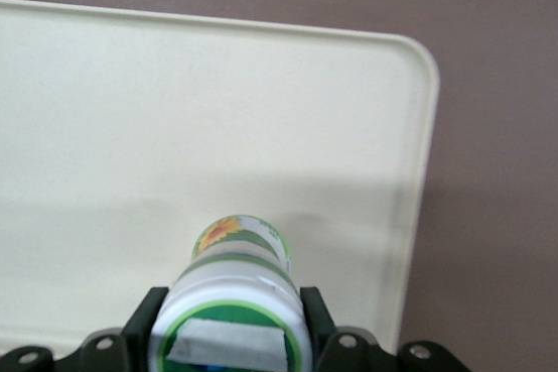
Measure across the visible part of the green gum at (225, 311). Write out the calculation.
True size ≈ 4.6 cm
Edge pixels: (159, 311), (303, 311)
Size in pixels = 303 - 159 = 144 px
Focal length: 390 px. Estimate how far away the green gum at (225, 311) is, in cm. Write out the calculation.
Distance from the camera = focal length · true size / size in pixels = 390 · 4.6 / 144 = 12.5 cm
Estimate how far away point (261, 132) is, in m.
0.286
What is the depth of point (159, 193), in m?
0.294
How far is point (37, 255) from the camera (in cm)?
30.3
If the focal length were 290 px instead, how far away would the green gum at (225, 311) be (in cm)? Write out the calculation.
Distance from the camera = focal length · true size / size in pixels = 290 · 4.6 / 144 = 9.3 cm
